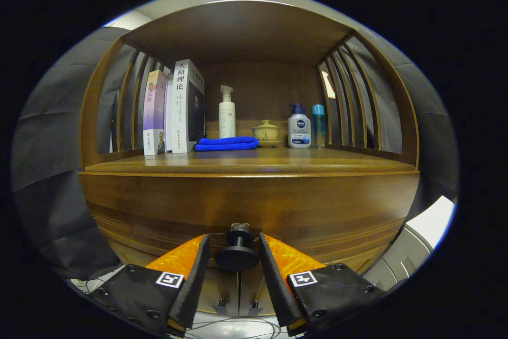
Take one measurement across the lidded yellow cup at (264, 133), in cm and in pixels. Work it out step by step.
Actual size: about 6.5 cm
Edges: (253, 133), (278, 133)
Apparent size = 278 - 253 = 25 px
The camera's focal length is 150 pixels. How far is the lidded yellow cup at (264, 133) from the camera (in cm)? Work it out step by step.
Depth = focal length * actual size / apparent size = 150 * 6.5 / 25 = 39.0 cm
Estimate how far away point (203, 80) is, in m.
0.404
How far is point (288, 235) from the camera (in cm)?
13.9
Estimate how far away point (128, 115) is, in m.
0.275
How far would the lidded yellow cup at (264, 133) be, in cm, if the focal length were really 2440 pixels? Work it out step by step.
Depth = focal length * actual size / apparent size = 2440 * 6.5 / 25 = 634.4 cm
